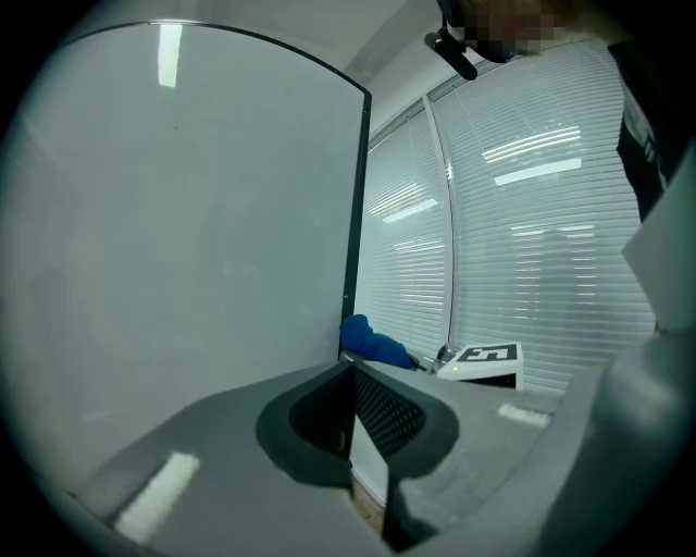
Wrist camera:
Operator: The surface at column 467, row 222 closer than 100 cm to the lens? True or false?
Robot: True
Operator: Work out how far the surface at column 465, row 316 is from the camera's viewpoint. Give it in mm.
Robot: Approximately 501 mm
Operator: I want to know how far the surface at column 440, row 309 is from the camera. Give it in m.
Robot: Approximately 0.575 m
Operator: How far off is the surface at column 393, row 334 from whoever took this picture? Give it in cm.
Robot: Approximately 76.5 cm
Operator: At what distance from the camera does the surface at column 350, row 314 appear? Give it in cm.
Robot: Approximately 23.7 cm
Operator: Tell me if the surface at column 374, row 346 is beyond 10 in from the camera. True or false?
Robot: False
